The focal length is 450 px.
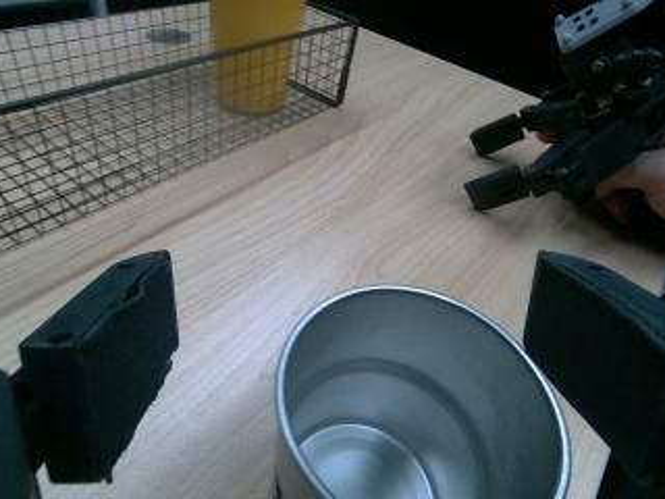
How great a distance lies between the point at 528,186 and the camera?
31.2 centimetres

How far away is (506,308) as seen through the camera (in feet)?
0.90

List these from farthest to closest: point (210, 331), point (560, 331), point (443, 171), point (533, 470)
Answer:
point (443, 171) > point (210, 331) > point (533, 470) > point (560, 331)

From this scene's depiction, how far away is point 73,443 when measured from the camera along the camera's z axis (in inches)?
2.52

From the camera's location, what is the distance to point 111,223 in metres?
0.26

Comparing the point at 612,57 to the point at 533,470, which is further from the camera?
the point at 612,57

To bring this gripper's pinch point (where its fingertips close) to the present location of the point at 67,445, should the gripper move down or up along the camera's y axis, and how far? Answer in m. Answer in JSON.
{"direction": "down", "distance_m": 0.022}

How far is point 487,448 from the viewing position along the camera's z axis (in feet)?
0.53

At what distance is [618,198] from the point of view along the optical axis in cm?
34.4

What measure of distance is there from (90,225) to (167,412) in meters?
0.13

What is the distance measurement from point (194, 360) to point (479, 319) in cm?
13.1

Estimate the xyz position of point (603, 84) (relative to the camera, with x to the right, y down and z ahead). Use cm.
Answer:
(17.0, -10.4, 29.2)

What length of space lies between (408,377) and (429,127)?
1.013 feet

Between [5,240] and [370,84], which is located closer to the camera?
[5,240]

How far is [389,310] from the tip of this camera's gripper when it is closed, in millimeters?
48

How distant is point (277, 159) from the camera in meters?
0.35

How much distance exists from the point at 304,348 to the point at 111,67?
0.39 m

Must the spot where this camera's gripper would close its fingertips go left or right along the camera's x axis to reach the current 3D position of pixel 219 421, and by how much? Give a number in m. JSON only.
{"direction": "left", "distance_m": 0.052}

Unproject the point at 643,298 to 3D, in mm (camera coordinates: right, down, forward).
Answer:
(50, 8, 76)

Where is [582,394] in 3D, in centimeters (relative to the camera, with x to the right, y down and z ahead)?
(4.4, 2.6, 8.2)

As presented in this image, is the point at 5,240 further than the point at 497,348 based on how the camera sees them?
Yes

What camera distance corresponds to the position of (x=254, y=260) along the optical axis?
0.26 m

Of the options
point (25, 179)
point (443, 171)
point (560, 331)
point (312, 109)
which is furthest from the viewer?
point (312, 109)

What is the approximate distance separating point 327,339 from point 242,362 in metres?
0.08

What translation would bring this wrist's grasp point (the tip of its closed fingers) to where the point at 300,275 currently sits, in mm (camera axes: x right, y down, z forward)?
(-22, 7, 148)

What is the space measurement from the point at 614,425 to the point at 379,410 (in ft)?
0.41

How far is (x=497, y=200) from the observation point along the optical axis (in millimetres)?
328
